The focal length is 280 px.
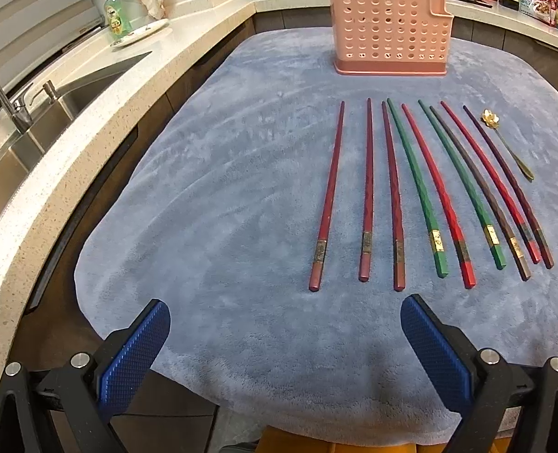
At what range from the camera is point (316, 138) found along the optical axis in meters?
0.29

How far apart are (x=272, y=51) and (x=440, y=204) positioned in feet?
1.42

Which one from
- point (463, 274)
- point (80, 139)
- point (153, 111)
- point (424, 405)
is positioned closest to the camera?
point (424, 405)

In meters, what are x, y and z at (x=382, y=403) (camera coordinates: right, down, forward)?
(0.066, 0.115, 0.148)

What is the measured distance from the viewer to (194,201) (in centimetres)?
26.7

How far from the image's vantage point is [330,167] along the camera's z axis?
0.27 meters

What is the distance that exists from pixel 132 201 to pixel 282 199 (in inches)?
6.59

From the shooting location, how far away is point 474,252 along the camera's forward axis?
7.55 inches

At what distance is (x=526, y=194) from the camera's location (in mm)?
210

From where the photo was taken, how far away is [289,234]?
23.2 cm

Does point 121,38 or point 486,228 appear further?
point 121,38

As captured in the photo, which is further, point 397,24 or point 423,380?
point 397,24

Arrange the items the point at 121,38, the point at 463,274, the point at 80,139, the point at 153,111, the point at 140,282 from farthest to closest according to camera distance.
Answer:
the point at 121,38 → the point at 153,111 → the point at 80,139 → the point at 140,282 → the point at 463,274

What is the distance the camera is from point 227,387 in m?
0.17

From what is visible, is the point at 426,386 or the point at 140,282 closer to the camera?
the point at 426,386

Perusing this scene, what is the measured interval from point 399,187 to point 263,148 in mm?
146

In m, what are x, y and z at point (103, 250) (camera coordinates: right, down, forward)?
(-0.178, 0.026, 0.246)

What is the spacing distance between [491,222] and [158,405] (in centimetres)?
61.2

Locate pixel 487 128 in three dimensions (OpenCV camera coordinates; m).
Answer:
(0.264, -0.122, 0.271)

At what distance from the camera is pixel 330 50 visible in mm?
439

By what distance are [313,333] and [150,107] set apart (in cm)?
39.1

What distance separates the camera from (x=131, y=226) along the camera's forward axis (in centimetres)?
26.1

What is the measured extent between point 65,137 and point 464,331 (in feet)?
1.68
